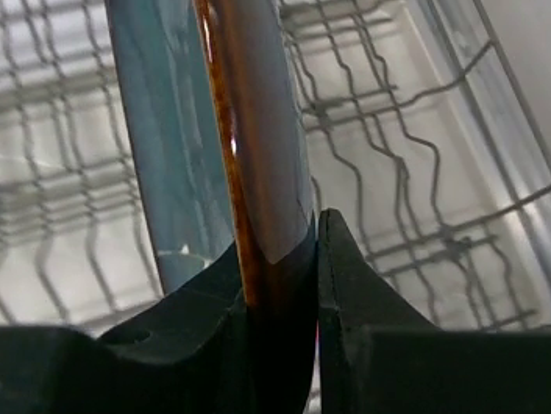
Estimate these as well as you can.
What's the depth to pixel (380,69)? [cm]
46.6
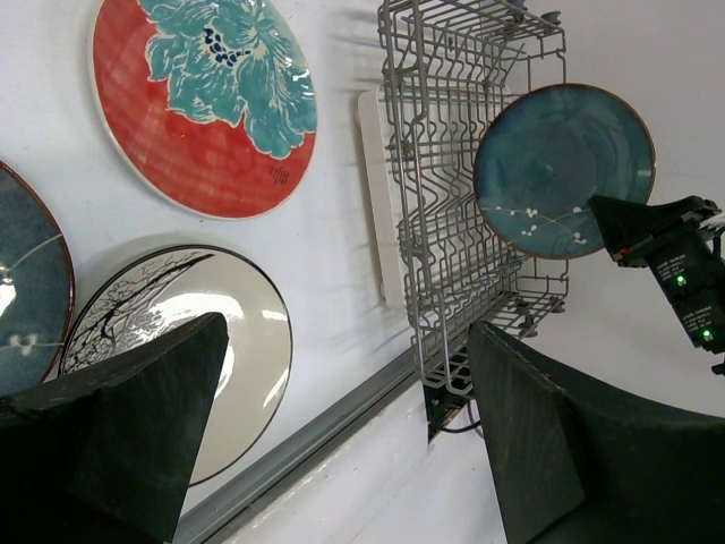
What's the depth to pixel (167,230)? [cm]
38.2
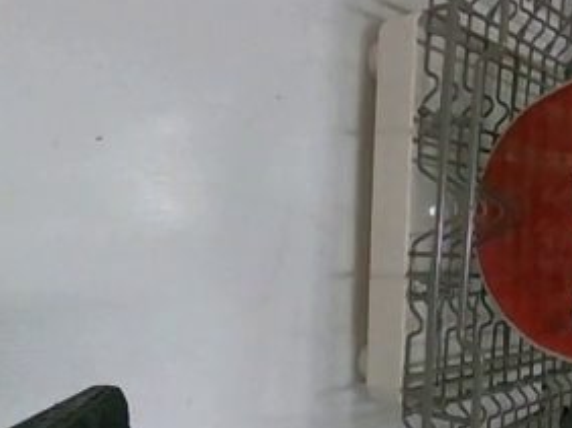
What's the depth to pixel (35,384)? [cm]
40.0
